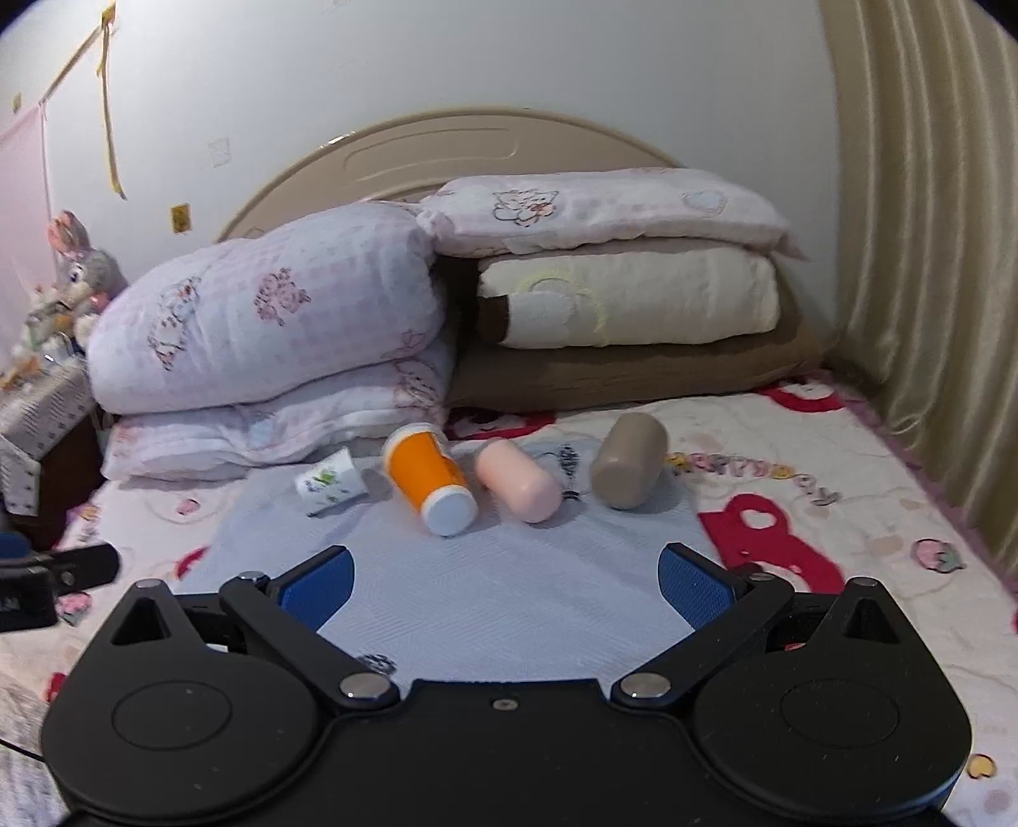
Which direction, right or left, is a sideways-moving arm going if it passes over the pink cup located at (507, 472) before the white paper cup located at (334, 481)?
left
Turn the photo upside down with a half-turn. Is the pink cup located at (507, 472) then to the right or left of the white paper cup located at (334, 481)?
left
